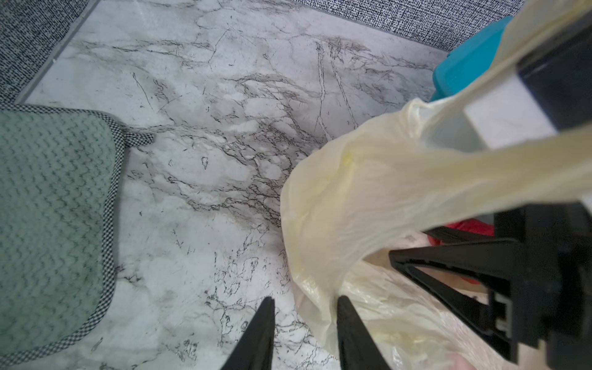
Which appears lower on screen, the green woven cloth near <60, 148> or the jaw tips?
the jaw tips
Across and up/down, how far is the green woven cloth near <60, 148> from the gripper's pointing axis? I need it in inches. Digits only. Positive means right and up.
(-9.4, 1.1)
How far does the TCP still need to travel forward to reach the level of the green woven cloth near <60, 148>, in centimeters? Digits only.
13.8
